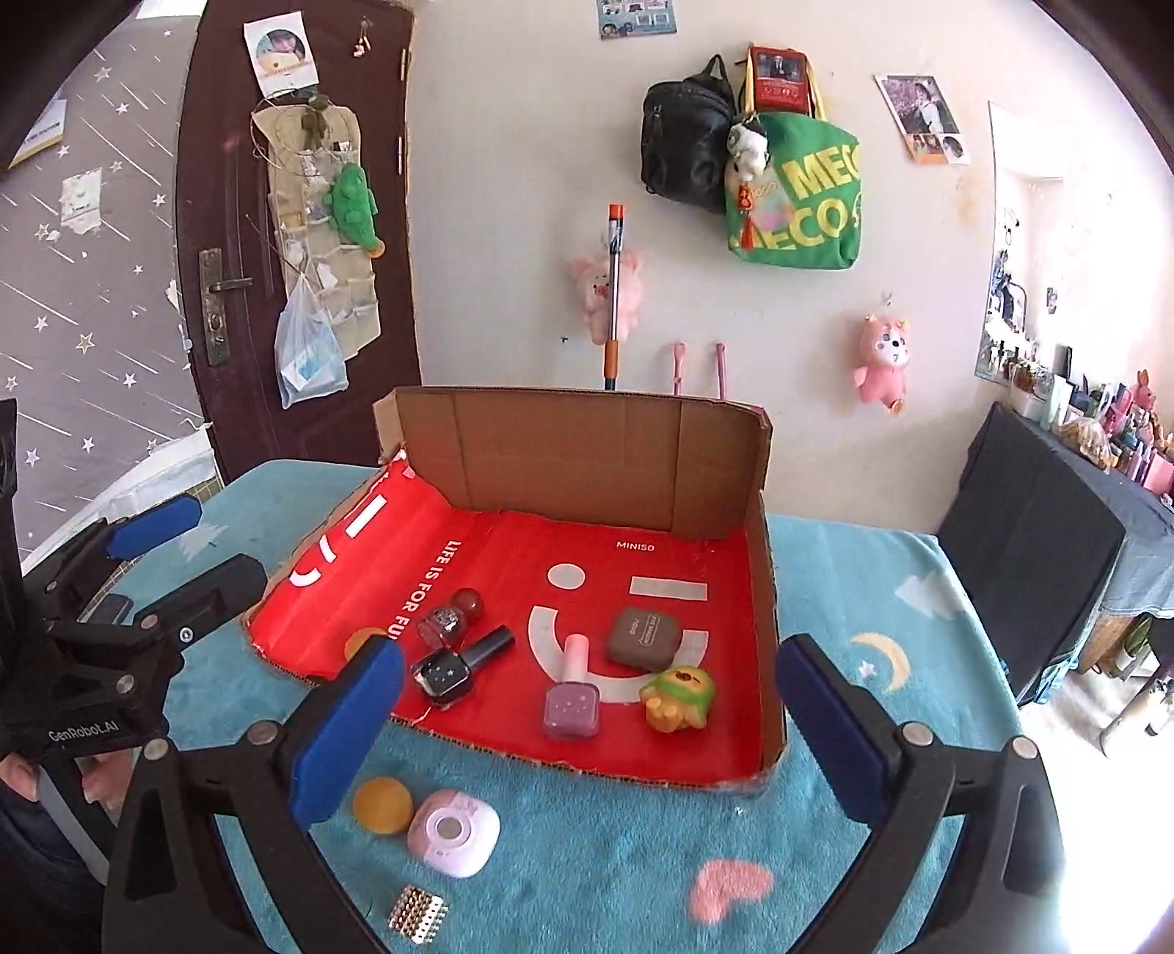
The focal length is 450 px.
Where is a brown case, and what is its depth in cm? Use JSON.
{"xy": [646, 635], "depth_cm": 30.4}
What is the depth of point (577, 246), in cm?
107.8
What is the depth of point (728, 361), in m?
1.126
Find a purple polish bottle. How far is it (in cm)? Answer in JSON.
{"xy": [573, 698], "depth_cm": 26.0}
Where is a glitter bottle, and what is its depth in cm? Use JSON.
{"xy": [450, 615], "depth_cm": 30.9}
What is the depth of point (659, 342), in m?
1.158
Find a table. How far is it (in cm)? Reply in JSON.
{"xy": [844, 845], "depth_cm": 17.5}
